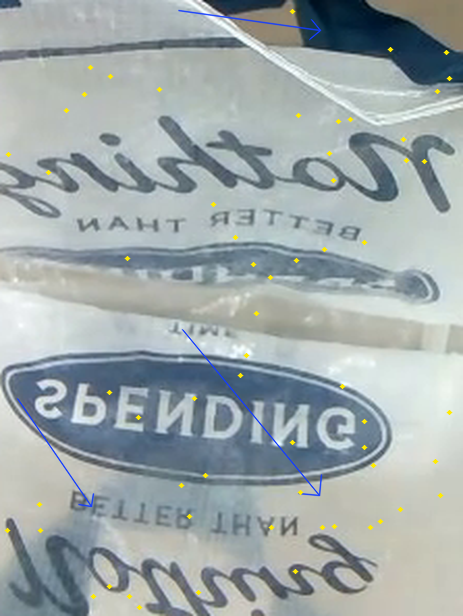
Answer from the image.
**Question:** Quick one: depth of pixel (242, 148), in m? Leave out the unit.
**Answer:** 0.151

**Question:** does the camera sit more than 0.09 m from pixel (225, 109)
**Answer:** yep

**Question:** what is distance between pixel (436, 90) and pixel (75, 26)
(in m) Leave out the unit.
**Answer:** 0.063

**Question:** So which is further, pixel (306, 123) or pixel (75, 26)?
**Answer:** pixel (306, 123)

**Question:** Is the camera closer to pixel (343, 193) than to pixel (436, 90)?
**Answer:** nope

